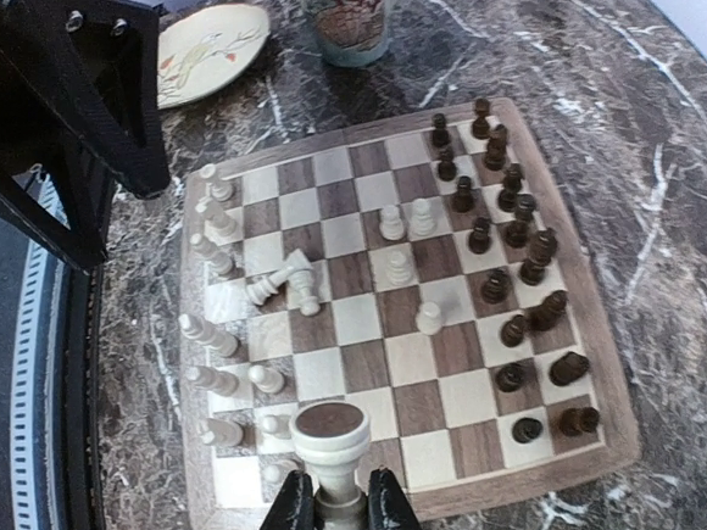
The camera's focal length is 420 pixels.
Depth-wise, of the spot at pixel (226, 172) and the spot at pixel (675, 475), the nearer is the spot at pixel (675, 475).
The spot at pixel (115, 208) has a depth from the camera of 38 centimetres.
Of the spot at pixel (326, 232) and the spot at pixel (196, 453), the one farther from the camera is the spot at pixel (326, 232).
